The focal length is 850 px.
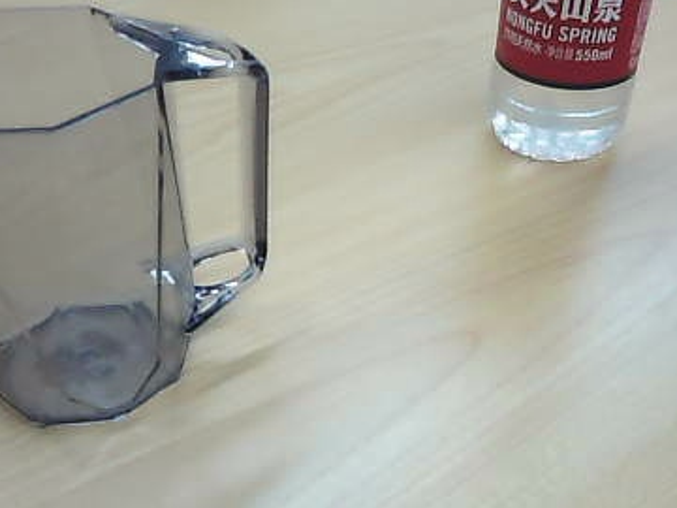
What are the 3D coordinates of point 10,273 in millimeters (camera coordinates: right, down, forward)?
(-85, 5, 224)

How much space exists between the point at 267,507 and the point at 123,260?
0.079 meters

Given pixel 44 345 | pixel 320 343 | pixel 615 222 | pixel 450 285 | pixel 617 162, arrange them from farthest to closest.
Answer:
pixel 617 162 > pixel 615 222 > pixel 450 285 > pixel 320 343 > pixel 44 345

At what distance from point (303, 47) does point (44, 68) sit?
257 mm

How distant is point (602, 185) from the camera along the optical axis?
37.8cm

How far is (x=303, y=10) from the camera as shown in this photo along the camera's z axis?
54.5 cm

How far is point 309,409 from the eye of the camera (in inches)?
10.51

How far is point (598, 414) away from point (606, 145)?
17.4 cm

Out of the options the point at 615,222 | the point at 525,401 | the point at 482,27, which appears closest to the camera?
the point at 525,401

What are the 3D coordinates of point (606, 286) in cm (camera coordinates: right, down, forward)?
(10.1, 1.2, 31.8)

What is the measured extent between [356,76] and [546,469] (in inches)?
10.98

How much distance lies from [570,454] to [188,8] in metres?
0.398

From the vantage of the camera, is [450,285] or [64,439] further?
[450,285]

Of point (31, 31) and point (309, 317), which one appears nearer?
point (31, 31)

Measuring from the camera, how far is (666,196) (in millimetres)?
370

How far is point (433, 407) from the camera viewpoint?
0.877 ft

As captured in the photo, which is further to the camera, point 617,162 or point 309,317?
point 617,162

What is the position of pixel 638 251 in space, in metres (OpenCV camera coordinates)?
(0.119, -0.001, 0.337)

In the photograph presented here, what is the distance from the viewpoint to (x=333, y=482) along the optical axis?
0.242 metres

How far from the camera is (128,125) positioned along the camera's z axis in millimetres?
213

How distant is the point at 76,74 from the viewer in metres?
0.259

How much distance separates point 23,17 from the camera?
252 millimetres

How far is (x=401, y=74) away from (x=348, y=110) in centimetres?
5.1
